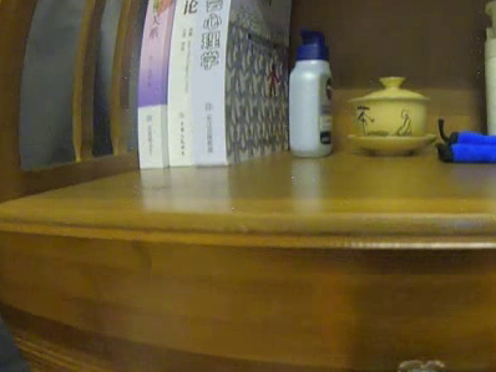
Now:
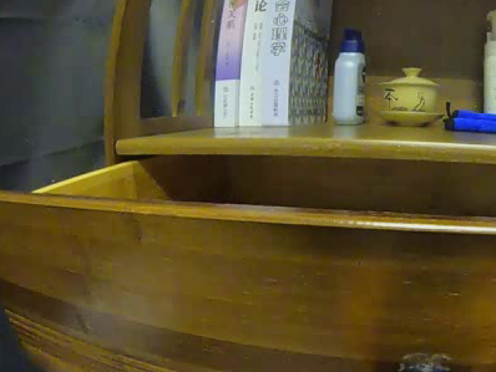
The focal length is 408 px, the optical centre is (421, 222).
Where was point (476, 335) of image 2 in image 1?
moved
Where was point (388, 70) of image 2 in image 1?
[360, 81]
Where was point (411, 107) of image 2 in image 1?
[393, 130]
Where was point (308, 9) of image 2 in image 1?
[253, 7]
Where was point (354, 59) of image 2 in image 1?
[315, 68]
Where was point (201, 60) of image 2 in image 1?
[117, 82]
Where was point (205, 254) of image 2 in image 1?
moved
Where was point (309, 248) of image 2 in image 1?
moved
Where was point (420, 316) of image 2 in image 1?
moved
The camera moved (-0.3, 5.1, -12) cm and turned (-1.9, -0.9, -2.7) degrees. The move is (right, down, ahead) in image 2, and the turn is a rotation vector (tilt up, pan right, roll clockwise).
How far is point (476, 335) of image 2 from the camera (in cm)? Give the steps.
Match in image 1: it moved, so can't triangulate
Estimated depth ≈ 13.6 cm
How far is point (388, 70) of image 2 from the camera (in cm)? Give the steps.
Match in image 1: (360, 81)
Lens distortion: too large to triangulate
Estimated depth ≈ 56.3 cm
